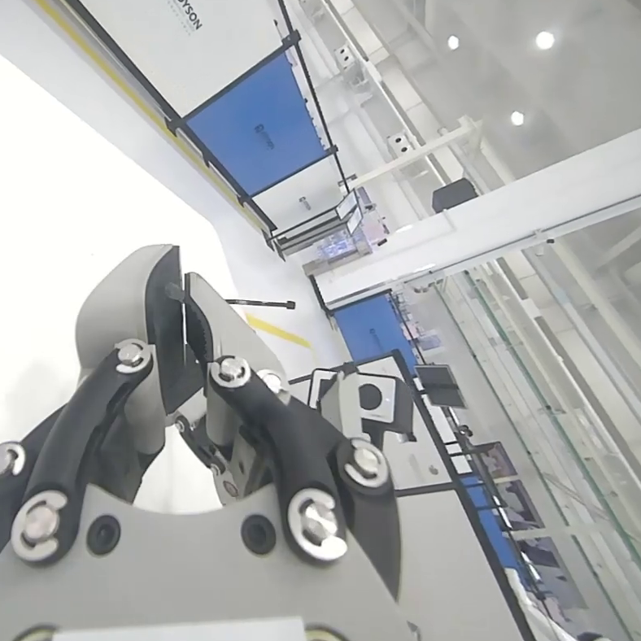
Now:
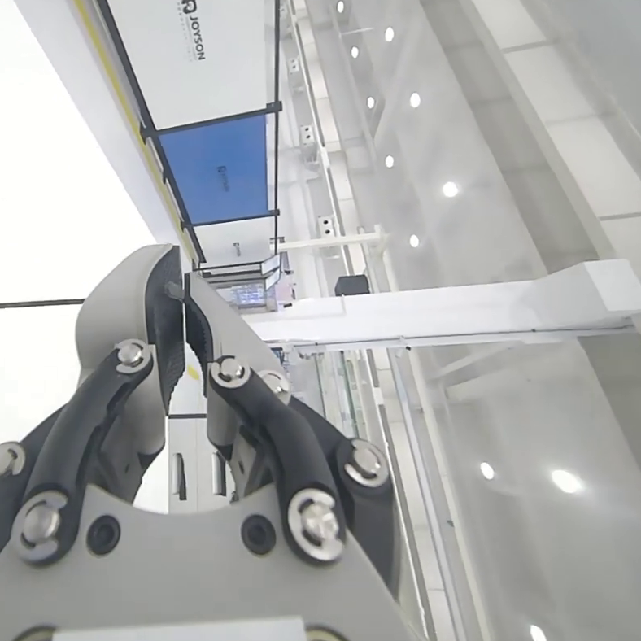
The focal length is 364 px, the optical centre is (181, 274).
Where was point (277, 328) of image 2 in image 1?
[379, 269]
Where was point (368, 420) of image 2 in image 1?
[527, 338]
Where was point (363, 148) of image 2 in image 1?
[415, 41]
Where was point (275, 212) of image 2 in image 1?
[332, 150]
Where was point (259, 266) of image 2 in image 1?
[334, 212]
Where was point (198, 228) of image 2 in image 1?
[258, 198]
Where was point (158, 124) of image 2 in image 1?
[182, 112]
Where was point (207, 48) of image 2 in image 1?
[200, 14]
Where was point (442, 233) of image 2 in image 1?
[553, 93]
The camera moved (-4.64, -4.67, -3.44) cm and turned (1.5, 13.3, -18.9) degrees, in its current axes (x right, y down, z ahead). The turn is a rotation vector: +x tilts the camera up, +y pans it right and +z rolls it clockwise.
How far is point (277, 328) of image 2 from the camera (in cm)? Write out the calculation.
Match in image 1: (379, 269)
Lens distortion: small
Corrected for the turn = (379, 269) rotated by (-1.5, -13.3, 18.9) degrees = (272, 324)
Shift in x = 272 - 277 = -5 px, too small to triangulate
Depth ≈ 403.8 cm
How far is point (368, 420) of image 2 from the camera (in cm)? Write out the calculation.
Match in image 1: (527, 338)
Lens distortion: small
Corrected for the turn = (527, 338) rotated by (-1.5, -13.3, 18.9) degrees = (364, 417)
Shift in x = 364 - 368 = -4 px, too small to triangulate
Depth ≈ 530.9 cm
